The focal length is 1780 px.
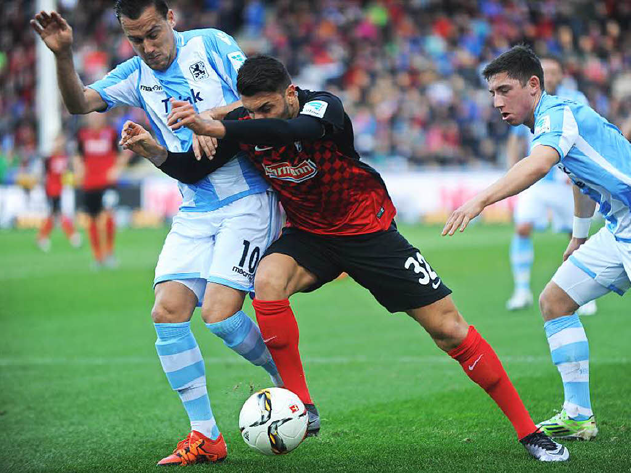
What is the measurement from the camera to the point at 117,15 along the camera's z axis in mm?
9804

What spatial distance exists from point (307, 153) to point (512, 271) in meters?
17.6

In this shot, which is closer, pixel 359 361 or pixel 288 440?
pixel 288 440

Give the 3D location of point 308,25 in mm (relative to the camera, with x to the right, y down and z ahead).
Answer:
(-233, -6629, 55781)

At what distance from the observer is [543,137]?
8.62 metres

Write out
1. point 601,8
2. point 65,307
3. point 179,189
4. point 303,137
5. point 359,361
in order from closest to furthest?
point 303,137
point 179,189
point 359,361
point 65,307
point 601,8

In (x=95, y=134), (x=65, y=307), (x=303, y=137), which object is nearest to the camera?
(x=303, y=137)

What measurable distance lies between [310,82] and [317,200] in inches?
1646

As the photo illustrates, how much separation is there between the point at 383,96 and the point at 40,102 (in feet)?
30.7

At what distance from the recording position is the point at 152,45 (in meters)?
9.80

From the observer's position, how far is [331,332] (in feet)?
58.1

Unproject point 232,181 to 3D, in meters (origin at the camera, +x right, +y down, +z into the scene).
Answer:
(-0.47, -0.31, 10.08)

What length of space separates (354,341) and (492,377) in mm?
7539

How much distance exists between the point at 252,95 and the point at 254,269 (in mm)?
1233

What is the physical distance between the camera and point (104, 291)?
952 inches

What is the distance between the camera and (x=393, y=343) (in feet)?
53.5

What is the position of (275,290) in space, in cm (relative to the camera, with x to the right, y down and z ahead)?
(-21, 28, 923)

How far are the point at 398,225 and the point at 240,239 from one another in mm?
30416

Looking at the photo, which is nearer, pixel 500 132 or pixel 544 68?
pixel 544 68

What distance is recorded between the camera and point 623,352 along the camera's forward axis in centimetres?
1452

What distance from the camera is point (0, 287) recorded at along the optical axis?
25.6m

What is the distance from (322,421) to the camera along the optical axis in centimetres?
1097

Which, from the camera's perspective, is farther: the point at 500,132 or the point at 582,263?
the point at 500,132
